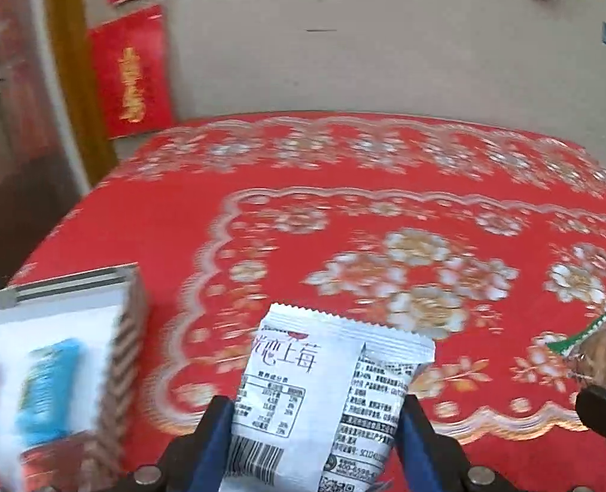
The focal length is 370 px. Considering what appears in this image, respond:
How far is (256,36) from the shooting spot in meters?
0.587

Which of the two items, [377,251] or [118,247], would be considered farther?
[118,247]

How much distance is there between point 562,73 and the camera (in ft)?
1.748

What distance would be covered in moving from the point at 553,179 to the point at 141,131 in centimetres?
73.5

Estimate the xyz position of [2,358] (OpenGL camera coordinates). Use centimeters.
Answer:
(-25.4, -8.0, -22.0)

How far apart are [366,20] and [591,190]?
45.6 cm

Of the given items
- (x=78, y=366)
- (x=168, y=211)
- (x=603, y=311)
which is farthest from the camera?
(x=168, y=211)

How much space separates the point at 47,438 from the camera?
0.158 meters

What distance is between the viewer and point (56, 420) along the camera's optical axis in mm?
165

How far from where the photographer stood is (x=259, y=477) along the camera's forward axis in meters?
0.087

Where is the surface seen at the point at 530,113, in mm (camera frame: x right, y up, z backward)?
(439, 282, -595)

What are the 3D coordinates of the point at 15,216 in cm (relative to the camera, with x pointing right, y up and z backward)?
(-51.5, 8.0, -51.3)

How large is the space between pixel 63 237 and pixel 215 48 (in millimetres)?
442

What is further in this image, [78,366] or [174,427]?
[78,366]

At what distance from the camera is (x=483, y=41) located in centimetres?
53.8

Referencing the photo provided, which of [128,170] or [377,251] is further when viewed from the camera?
[128,170]

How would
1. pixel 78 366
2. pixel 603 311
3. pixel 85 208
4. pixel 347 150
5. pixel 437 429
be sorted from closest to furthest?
pixel 437 429 → pixel 78 366 → pixel 603 311 → pixel 85 208 → pixel 347 150

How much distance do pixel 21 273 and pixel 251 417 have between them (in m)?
0.366

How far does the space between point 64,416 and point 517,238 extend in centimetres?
40.5

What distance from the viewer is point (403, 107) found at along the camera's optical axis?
0.636 m

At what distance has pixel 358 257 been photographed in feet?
0.984

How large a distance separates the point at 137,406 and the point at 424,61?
0.664 m

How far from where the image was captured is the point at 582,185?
16.94 inches
